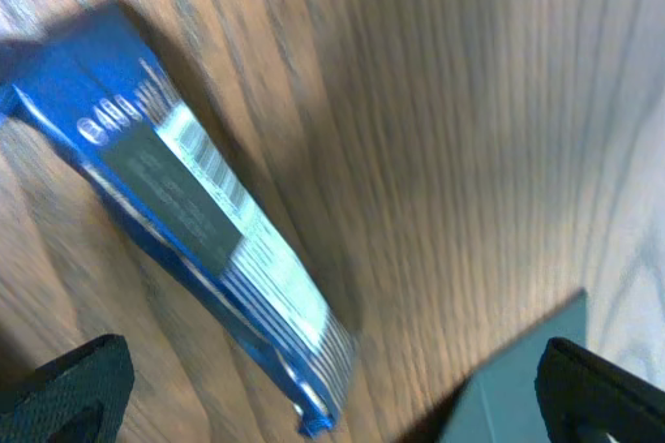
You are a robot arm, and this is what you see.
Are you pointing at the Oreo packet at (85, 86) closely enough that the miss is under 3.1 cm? No
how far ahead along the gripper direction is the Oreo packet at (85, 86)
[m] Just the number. 0.006
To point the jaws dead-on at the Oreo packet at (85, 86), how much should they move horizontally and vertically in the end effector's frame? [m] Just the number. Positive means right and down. -0.043, -0.059
